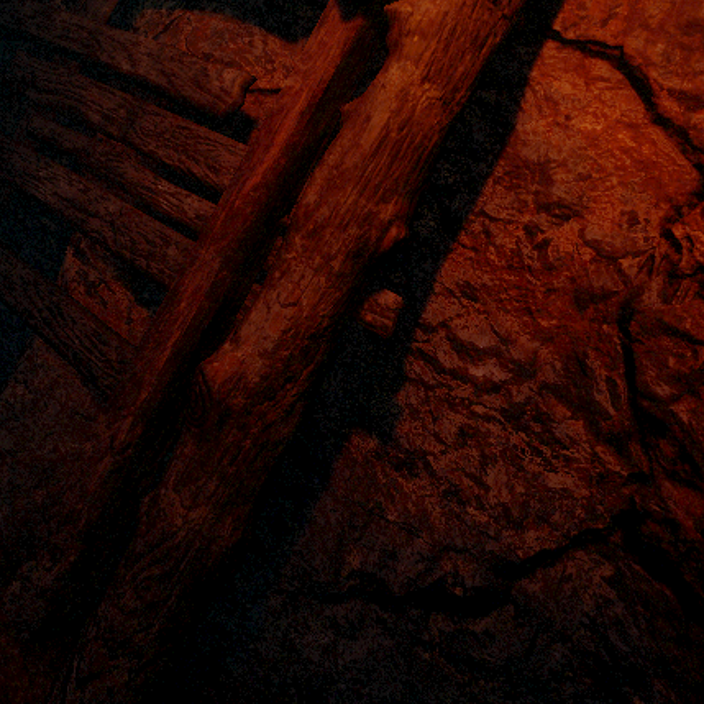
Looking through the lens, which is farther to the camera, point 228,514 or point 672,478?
point 672,478

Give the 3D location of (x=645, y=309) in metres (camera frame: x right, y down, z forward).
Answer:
(1.14, -0.17, 1.99)

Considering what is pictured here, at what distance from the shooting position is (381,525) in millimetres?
2475

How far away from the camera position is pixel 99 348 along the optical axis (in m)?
2.43

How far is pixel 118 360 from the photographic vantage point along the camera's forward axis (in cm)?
237

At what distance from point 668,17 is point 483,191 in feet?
3.21

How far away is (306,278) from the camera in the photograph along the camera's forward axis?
1740mm

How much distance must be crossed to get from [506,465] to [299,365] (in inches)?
43.6

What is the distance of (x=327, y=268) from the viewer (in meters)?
1.74

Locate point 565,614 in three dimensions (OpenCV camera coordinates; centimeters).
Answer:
(89, 108, 228)

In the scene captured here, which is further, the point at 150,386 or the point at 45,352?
the point at 45,352

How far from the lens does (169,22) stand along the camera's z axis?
2980 mm

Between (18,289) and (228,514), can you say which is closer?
(228,514)

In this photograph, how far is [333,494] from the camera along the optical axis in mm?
2538

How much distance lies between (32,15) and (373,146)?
283 centimetres

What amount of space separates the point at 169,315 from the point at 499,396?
1427 millimetres

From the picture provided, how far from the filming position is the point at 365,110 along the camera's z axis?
1.66m

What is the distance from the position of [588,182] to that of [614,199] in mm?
123

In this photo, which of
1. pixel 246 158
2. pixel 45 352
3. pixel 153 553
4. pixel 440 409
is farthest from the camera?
pixel 45 352

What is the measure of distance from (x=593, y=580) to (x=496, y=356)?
3.24ft

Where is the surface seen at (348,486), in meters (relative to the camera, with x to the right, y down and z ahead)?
(-0.01, 0.61, 2.53)

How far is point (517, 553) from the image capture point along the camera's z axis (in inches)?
90.3

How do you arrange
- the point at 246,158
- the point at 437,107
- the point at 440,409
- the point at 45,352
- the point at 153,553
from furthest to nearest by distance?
the point at 45,352, the point at 440,409, the point at 246,158, the point at 153,553, the point at 437,107
